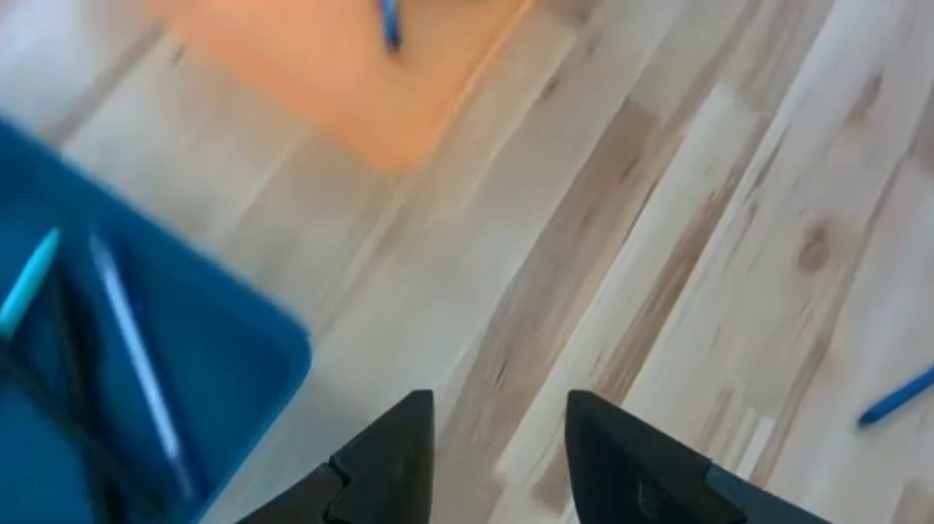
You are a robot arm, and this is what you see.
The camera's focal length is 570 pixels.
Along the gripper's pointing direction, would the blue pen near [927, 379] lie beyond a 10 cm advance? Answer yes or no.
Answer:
Yes.
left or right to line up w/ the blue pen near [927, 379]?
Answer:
It's right for the blue pen near [927, 379].
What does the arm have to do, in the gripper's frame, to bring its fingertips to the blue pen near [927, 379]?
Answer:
Move 28.5 cm to the right, 10.0 cm down and 22.5 cm forward.
